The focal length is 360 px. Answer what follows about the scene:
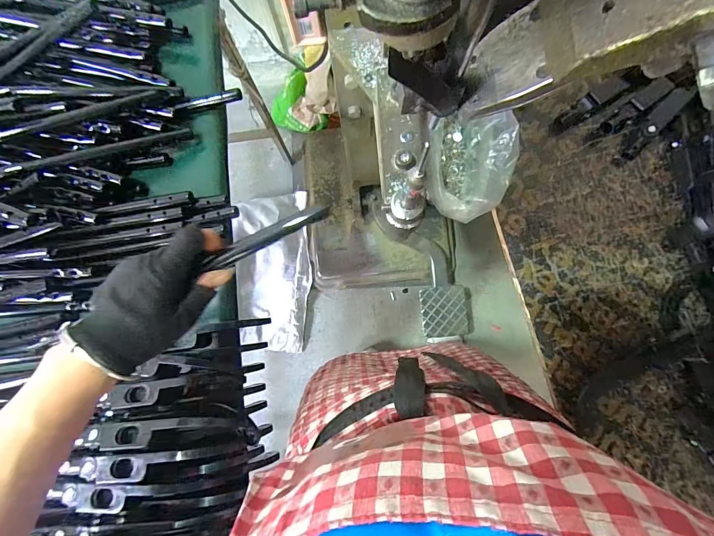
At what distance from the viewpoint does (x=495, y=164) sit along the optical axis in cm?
47.9

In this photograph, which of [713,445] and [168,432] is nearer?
[168,432]

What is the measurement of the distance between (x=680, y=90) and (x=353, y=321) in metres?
0.957

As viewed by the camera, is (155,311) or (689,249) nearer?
(155,311)

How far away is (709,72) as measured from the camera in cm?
11.1

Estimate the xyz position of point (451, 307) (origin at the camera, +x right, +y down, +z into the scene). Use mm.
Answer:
(282, 117, 1081)

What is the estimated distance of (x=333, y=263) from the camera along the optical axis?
1175mm

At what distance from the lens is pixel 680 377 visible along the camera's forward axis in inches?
18.06

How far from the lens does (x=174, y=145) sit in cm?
49.2

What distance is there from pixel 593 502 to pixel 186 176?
1.748ft

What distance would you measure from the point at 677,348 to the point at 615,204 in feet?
0.661

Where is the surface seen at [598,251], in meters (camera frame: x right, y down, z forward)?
(0.331, -0.023, 0.499)

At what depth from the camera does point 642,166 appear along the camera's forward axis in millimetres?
509

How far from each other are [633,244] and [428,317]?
0.633m

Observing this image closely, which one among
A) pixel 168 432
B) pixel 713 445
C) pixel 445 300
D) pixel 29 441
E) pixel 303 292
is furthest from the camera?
pixel 303 292

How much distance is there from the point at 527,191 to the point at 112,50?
609 millimetres

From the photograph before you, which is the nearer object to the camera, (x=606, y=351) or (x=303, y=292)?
(x=606, y=351)

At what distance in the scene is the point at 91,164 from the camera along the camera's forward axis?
46.7cm

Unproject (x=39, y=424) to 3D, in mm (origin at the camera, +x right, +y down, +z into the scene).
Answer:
(-213, 105, 245)

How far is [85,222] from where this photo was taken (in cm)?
45.0

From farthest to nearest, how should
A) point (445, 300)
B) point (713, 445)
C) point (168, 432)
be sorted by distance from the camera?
point (445, 300) > point (713, 445) > point (168, 432)

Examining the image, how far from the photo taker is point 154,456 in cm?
35.9

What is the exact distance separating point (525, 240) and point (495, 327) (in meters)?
0.784
